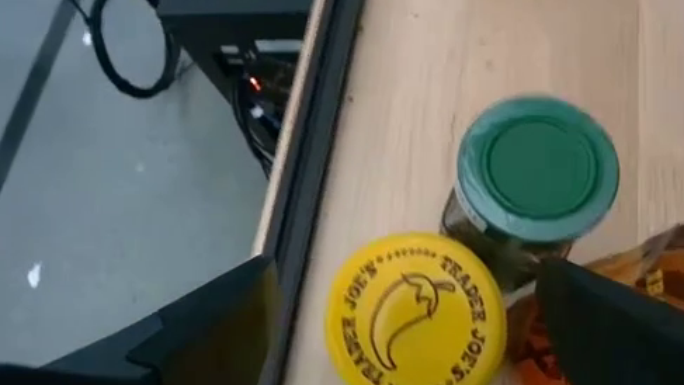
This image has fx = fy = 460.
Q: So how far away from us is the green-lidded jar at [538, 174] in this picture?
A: The green-lidded jar at [538, 174] sits about 0.124 m away.
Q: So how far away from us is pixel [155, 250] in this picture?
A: Pixel [155, 250] sits about 1.172 m away.
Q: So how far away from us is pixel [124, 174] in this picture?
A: Pixel [124, 174] sits about 1.252 m away.
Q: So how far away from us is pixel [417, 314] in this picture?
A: Pixel [417, 314] sits about 0.115 m away.
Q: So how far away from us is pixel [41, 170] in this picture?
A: Pixel [41, 170] sits about 1.302 m away.
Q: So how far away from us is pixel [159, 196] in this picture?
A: Pixel [159, 196] sits about 1.215 m away.
